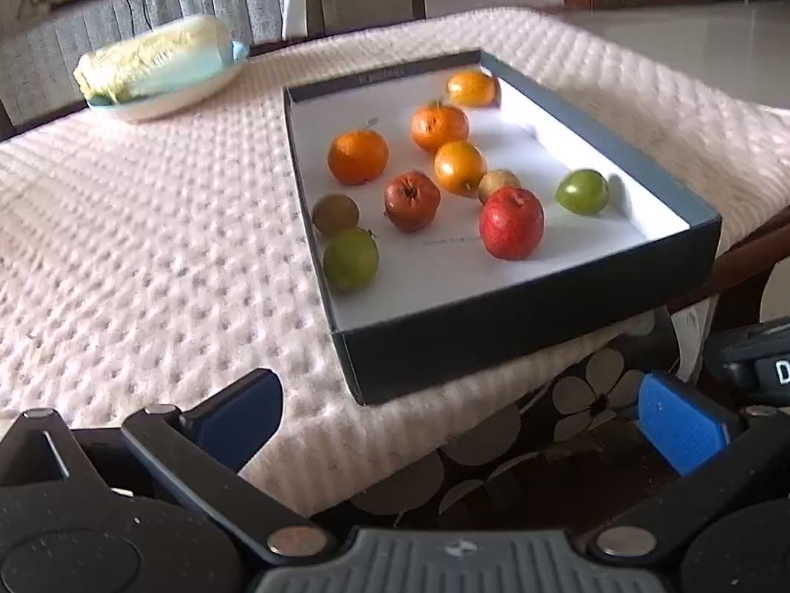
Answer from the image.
Question: Would the horizontal pixel coordinate of the centre be smaller than that of the dark box lid?
Answer: yes

Question: Pushing the cabbage over toward the dark box lid: left or right, camera view?
Answer: right

Question: In 'from the camera, the cabbage is on the ___ of the bright red apple', which option is correct, left or right?
Answer: left

